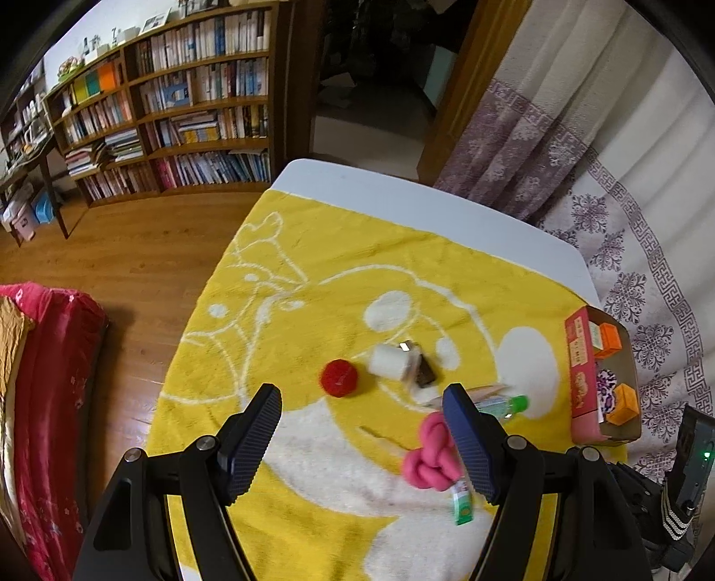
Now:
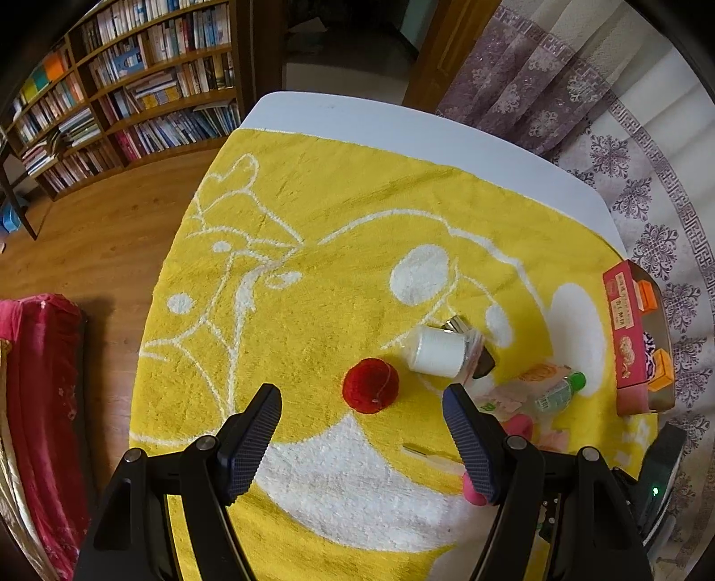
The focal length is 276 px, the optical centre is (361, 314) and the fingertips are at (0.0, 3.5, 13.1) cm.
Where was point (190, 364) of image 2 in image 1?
[219, 351]
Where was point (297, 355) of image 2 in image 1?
[293, 354]
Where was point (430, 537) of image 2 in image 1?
[373, 506]
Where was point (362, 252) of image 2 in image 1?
[347, 292]
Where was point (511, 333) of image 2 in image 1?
[458, 359]
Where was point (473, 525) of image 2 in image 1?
[411, 503]
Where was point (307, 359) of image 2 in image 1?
[300, 357]
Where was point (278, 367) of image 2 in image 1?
[279, 360]
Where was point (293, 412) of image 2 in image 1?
[285, 392]
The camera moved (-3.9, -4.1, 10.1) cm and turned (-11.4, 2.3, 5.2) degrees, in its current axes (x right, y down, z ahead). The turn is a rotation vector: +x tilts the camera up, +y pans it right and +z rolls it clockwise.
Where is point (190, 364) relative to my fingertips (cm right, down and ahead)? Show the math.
Same point in image 1: (219, 351)
Lens distortion: significant, but it mostly cancels in the depth
Corrected for the turn = (219, 351) rotated by (11.4, -2.3, -5.2) degrees = (208, 309)
Shift in y = 309 − 364 = -55 px
Pixels from centre = 309 − 314 = -5 px
Depth = (focal length × move down − pixels from centre × move ahead) ÷ shift = (276 × (-4.1) − (-5) × 10.1) ÷ (-55) = (-1131.6 − (-50.5)) ÷ (-55) = -1081.1 ÷ (-55) = 19.7 cm
Right of the camera ≈ -14.4 cm
Down from the camera ≈ 4.2 cm
From the fingertips = (right, down, depth) − fingertips = (-14.4, 4.2, 19.7) − (0.0, 3.5, 13.1) = (-14.4, 0.7, 6.6) cm
Between the fingers? no
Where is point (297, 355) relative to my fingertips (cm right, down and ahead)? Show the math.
Same point in image 1: (293, 354)
Lens distortion: small
Corrected for the turn = (293, 354) rotated by (11.4, -2.3, -5.2) degrees = (283, 305)
Shift in y = 305 − 355 = -50 px
Pixels from centre = 305 − 314 = -9 px
Depth = (focal length × move down − pixels from centre × move ahead) ÷ shift = (276 × (-4.1) − (-9) × 10.1) ÷ (-50) = (-1131.6 − (-90.9)) ÷ (-50) = -1040.7 ÷ (-50) = 20.8 cm
Right of the camera ≈ -5.0 cm
Down from the camera ≈ 3.1 cm
From the fingertips = (right, down, depth) − fingertips = (-5.0, 3.1, 20.8) − (0.0, 3.5, 13.1) = (-5.0, -0.4, 7.7) cm
Between the fingers? no
